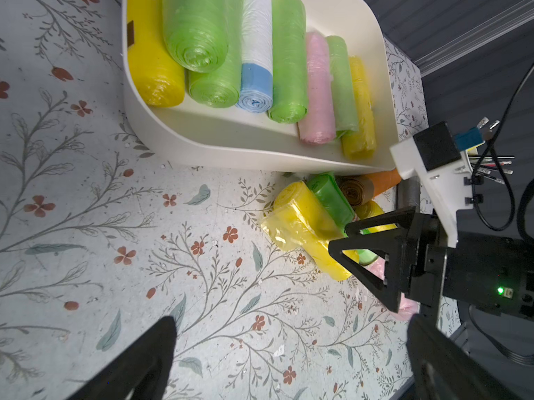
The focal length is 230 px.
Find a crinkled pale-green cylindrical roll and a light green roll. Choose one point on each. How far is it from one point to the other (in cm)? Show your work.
Crinkled pale-green cylindrical roll: pixel (339, 64), depth ≈ 34.4 cm
Light green roll: pixel (193, 6), depth ≈ 16.8 cm
Difference in the image plane ≈ 15.3 cm
Depth difference = 34.4 − 16.8 = 17.6 cm
Distance = √(difference in the image plane² + depth difference²) = √(15.3² + 17.6²) = 23.3 cm
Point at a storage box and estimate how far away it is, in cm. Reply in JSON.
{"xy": [184, 140], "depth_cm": 15.6}
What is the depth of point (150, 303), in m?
0.20
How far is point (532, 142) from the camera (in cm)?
55.9
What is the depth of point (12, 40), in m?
0.17
